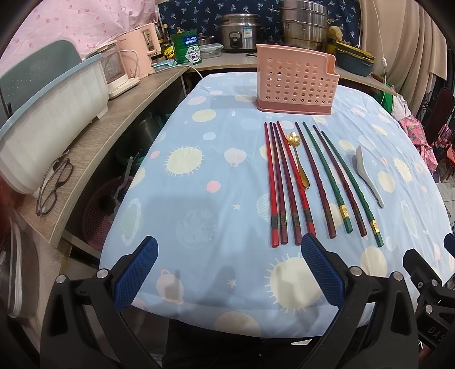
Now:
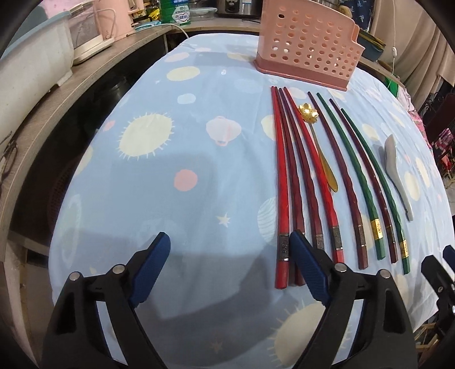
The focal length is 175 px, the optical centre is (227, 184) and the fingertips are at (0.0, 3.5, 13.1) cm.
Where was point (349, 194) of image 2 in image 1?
[319, 189]
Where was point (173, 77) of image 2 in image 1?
[196, 118]
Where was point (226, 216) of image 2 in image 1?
[238, 204]
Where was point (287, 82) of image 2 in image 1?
[279, 117]
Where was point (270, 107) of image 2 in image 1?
[264, 139]
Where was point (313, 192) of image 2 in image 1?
[292, 190]
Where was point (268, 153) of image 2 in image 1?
[263, 169]
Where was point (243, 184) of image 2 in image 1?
[247, 187]
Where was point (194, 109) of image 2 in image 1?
[215, 144]
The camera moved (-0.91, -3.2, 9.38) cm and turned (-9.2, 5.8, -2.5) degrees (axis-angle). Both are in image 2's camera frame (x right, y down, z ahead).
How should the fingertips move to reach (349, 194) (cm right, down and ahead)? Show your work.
In image 1: (319, 189)
Lens distortion: too large to triangulate
Depth ~ 13.6 cm
Right of the camera ~ 11.4 cm
Down from the camera ~ 1.0 cm
From the fingertips = (right, down, depth) - fingertips = (11.4, 1.0, 13.6) - (0.0, 3.5, 13.1) = (11.4, -2.5, 0.5) cm
Would the fingertips close on that exact spot? no
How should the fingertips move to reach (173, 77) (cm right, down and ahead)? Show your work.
In image 1: (196, 118)
Lens distortion: too large to triangulate
Depth ~ 22.3 cm
Right of the camera ~ -8.4 cm
Down from the camera ~ -16.5 cm
From the fingertips = (right, down, depth) - fingertips = (-8.4, -16.5, 22.3) - (0.0, 3.5, 13.1) = (-8.4, -20.0, 9.2) cm
Would the fingertips close on that exact spot? no
